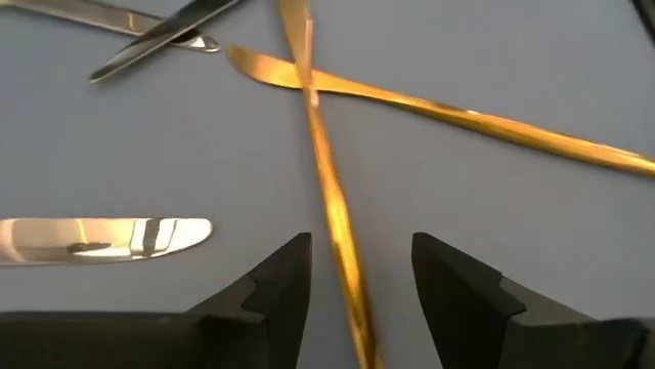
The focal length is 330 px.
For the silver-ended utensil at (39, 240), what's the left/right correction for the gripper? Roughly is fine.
left 11cm

